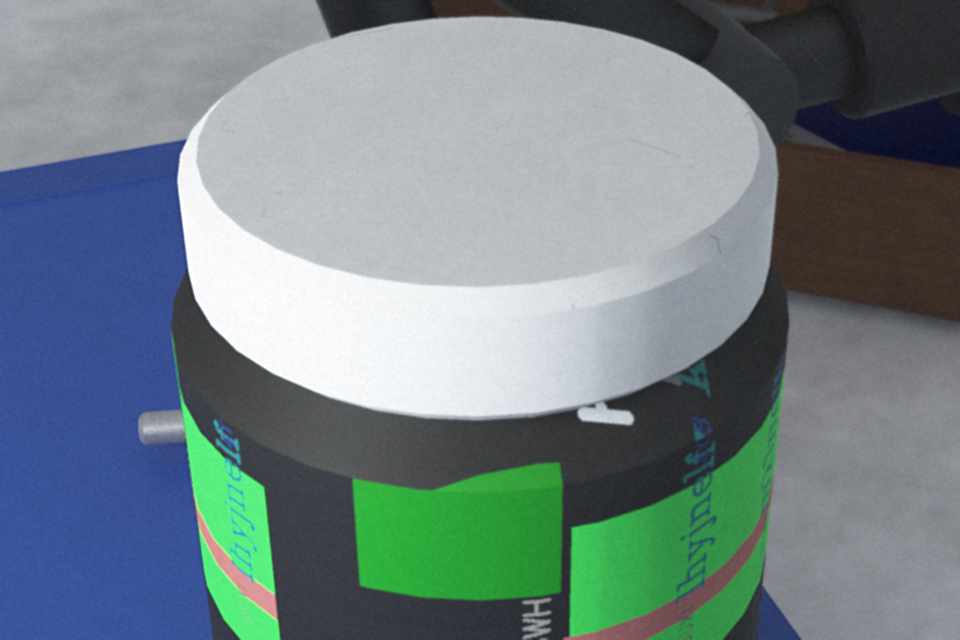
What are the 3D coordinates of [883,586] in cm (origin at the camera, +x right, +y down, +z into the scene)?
(24.5, 16.2, 107.7)

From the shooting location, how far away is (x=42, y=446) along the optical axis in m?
0.342

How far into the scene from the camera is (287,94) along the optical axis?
19.1 centimetres

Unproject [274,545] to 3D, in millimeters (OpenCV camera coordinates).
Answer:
(-21, 23, 180)

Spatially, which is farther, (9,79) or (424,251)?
(9,79)

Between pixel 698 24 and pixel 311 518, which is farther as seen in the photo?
pixel 698 24

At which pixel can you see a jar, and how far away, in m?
(481, 340), 0.160 m

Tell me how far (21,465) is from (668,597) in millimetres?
188

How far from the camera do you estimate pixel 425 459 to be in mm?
168

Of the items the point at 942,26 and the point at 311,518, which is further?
the point at 942,26

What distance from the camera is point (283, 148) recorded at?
0.595 ft

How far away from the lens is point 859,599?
42.04 inches

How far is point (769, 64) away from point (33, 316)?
552 millimetres

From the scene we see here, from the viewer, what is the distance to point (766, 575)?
108.6 centimetres

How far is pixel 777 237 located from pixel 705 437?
1154 millimetres

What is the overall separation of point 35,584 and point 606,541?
165 millimetres

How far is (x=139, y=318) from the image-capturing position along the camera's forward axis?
1.239 ft

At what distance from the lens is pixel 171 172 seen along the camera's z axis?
16.89 inches
